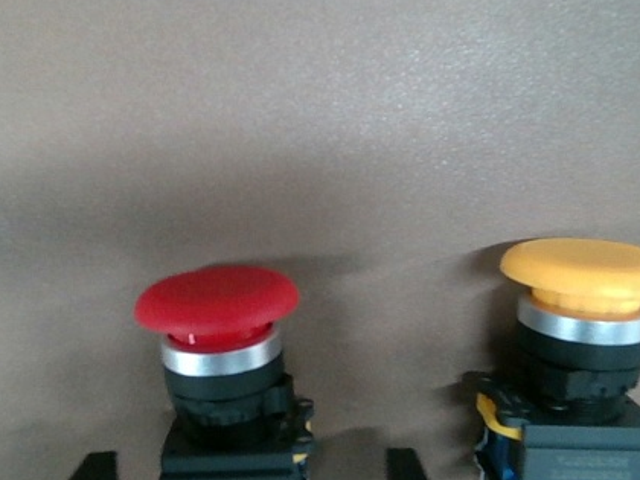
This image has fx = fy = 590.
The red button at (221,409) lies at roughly 0.138 meters from the camera.
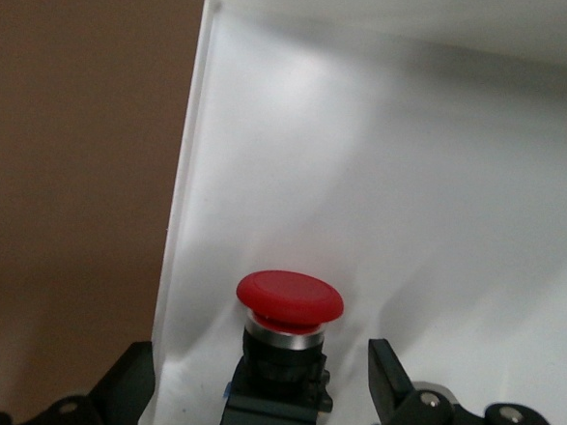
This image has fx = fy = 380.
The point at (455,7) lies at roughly 0.227 meters from the camera.
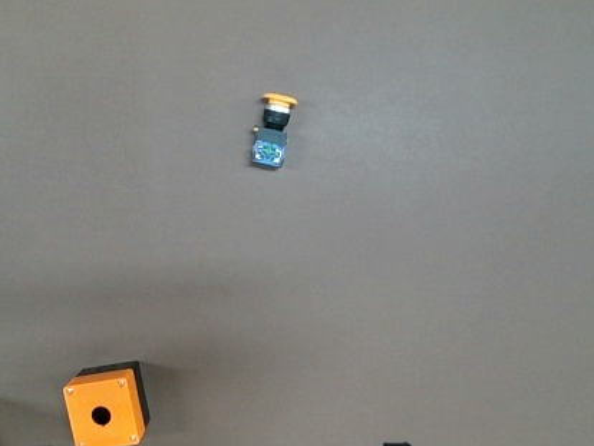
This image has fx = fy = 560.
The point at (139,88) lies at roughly 0.626 meters from the camera.
